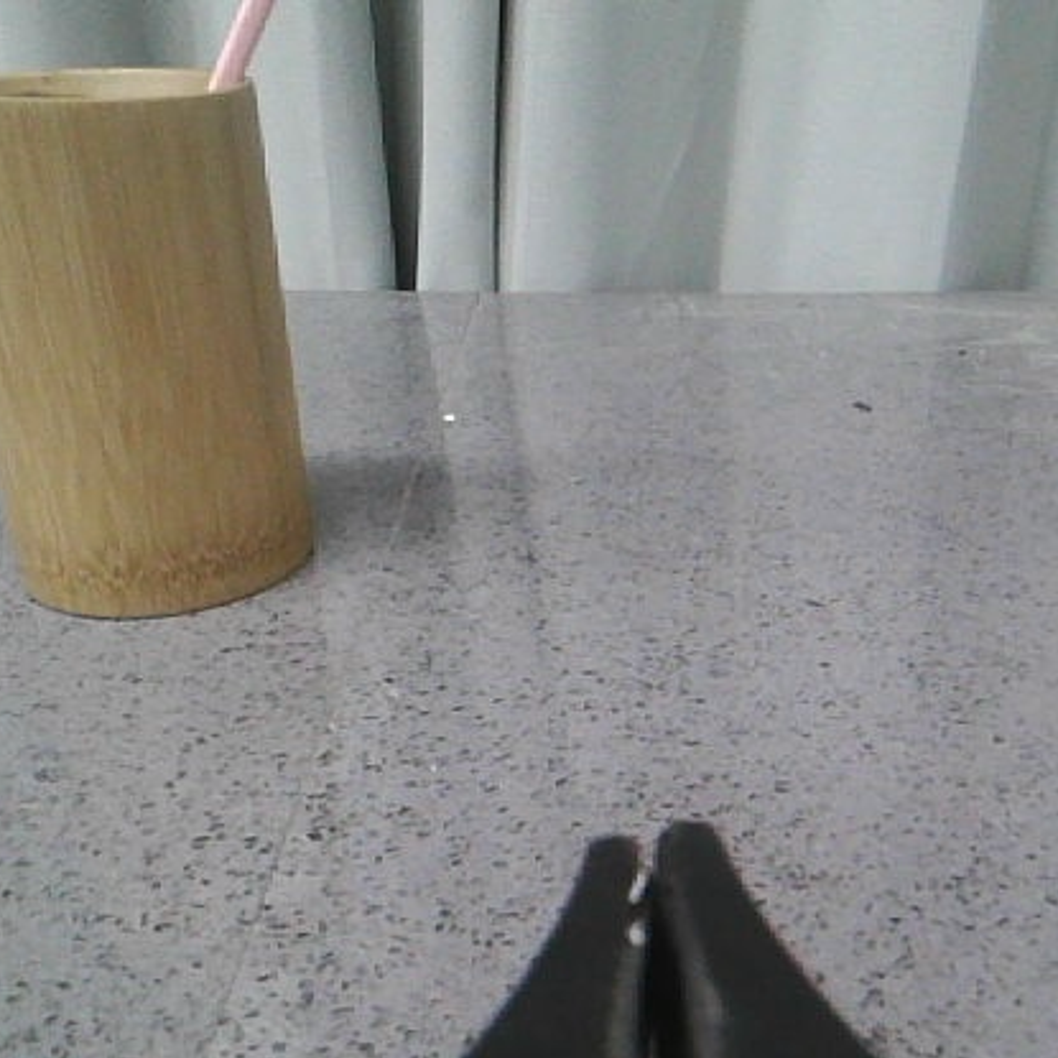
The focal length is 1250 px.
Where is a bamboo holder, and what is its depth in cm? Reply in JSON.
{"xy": [113, 335], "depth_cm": 29.6}
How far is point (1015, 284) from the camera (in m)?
0.703
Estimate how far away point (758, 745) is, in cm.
28.1
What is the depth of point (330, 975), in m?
0.217
